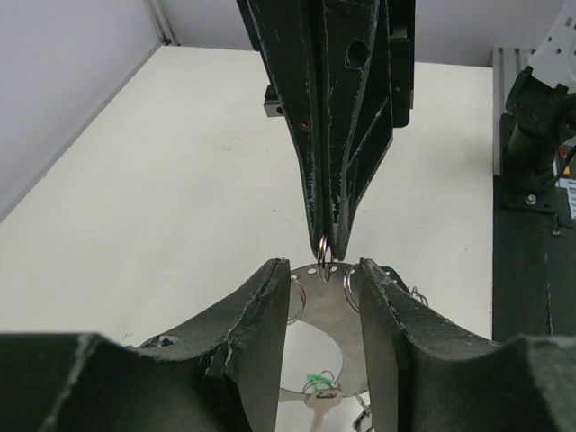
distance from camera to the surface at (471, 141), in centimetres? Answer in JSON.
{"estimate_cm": 58.1}
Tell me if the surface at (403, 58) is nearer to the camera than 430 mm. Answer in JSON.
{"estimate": true}
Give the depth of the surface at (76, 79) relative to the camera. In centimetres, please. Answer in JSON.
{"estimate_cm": 72.2}
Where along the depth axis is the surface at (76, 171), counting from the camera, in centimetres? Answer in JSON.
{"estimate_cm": 67.7}
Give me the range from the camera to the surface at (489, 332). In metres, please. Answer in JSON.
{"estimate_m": 0.407}
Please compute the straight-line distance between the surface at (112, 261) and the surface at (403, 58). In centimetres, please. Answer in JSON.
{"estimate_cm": 49.4}
